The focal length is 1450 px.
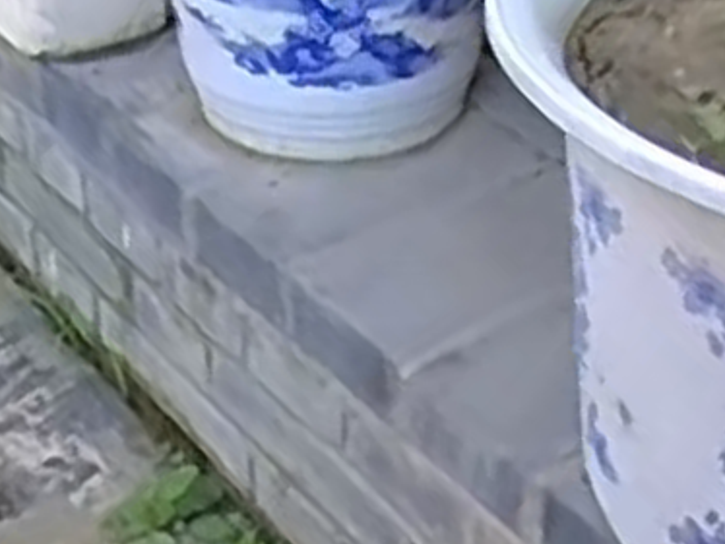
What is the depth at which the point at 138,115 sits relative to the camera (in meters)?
1.098

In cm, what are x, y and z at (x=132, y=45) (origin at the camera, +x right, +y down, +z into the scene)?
(-18.4, -18.2, 117.1)

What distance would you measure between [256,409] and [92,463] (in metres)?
0.201

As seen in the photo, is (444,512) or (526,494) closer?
(526,494)

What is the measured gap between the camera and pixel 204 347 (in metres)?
1.079

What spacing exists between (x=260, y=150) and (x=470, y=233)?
0.596 feet

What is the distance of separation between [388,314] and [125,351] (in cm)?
40.1

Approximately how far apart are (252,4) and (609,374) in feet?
1.384

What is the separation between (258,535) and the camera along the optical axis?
1.074m

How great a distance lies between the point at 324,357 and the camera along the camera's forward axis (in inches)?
36.85

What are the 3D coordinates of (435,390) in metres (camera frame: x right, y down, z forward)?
(0.042, 0.068, 0.838)

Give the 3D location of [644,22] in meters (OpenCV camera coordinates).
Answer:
(0.130, -0.115, 0.661)

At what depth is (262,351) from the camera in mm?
999

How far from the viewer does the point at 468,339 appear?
85.4 centimetres

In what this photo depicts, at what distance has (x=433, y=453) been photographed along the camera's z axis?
84.1 centimetres

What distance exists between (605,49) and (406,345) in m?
0.277

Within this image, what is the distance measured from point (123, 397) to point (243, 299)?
31.3 centimetres

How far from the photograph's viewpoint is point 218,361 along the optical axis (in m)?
1.065

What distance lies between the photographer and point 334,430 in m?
0.957

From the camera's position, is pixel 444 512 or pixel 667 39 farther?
pixel 444 512

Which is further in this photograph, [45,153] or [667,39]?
[45,153]

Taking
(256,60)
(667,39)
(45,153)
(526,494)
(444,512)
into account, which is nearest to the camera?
(667,39)

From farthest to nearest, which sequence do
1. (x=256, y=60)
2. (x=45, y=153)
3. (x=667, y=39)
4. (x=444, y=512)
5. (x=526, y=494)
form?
(x=45, y=153)
(x=256, y=60)
(x=444, y=512)
(x=526, y=494)
(x=667, y=39)
